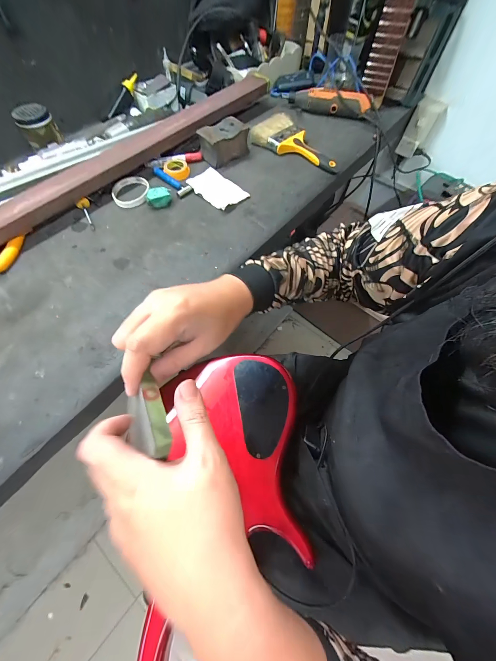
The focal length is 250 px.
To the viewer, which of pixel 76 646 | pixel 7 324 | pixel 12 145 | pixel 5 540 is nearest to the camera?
pixel 7 324

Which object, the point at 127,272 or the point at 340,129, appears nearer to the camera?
the point at 127,272

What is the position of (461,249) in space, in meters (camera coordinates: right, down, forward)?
(0.193, -0.072, 0.231)

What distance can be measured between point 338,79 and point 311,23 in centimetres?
15.1

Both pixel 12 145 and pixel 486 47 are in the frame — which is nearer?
pixel 12 145

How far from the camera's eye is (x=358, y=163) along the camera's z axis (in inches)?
25.87

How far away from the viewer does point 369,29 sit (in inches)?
29.57

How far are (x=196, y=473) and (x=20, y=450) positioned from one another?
0.964ft

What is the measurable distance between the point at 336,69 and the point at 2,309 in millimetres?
988

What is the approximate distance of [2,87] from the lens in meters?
0.53

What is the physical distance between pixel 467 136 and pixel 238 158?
75.1 cm

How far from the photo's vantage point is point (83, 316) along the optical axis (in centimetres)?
40.6

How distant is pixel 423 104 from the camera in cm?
75.1

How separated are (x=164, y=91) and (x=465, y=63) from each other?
805mm

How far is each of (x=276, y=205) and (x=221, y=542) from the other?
1.863ft

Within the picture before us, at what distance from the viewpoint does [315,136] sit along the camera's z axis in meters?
0.66

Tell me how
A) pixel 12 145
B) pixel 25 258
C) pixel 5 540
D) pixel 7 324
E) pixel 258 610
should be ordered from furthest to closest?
pixel 5 540 > pixel 12 145 > pixel 25 258 > pixel 7 324 > pixel 258 610

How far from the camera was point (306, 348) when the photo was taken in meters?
1.23

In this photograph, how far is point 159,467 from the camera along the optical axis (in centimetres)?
18.2

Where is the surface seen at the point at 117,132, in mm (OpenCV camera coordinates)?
(-298, -443, 571)

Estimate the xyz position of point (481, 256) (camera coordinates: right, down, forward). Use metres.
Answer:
(0.201, -0.063, 0.220)

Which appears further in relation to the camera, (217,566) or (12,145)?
(12,145)

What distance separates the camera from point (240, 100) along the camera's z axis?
677 millimetres
